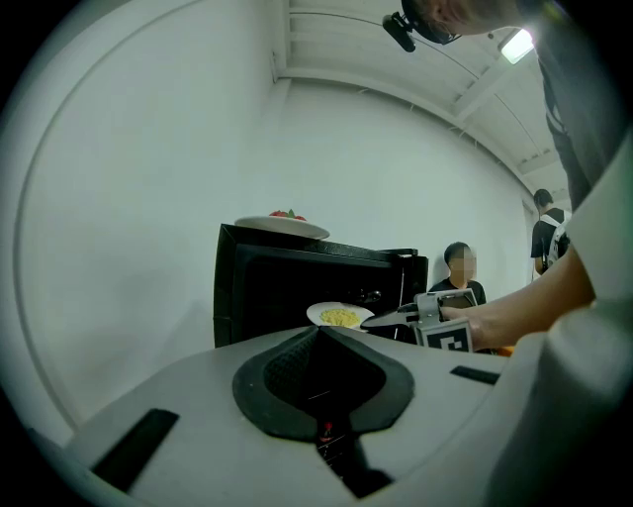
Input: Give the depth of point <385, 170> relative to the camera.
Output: Depth: 40.9 inches.
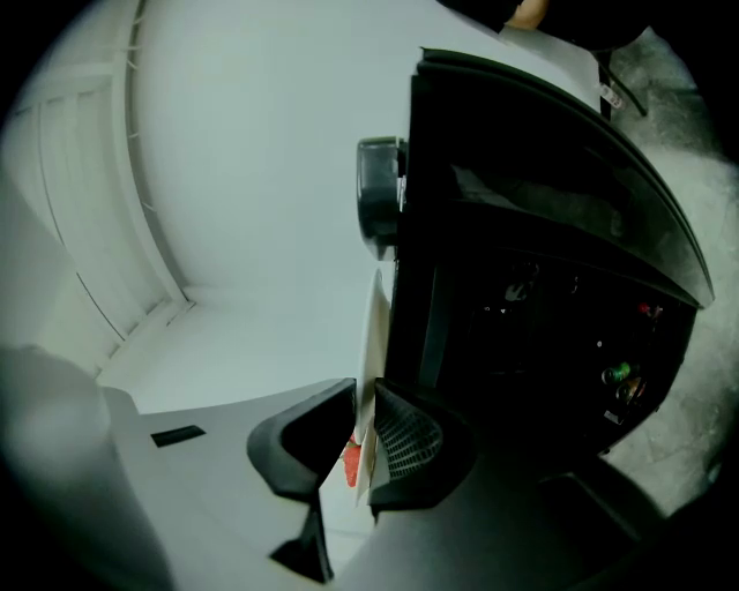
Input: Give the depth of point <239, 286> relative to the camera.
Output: Depth: 38.7 inches.
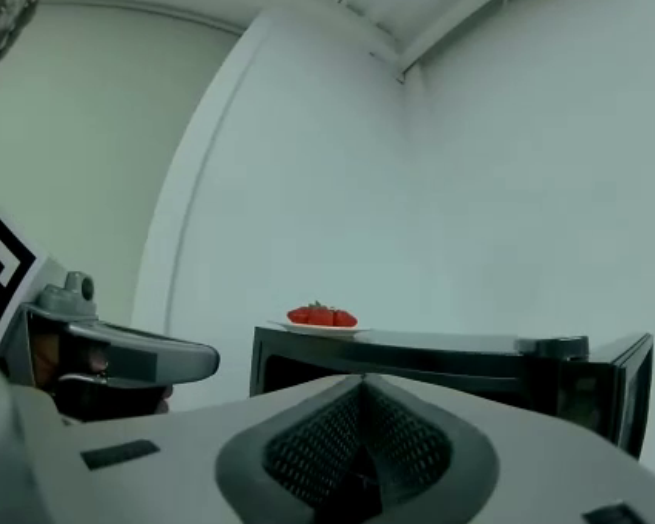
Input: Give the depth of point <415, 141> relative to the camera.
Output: Depth: 45.1 inches.
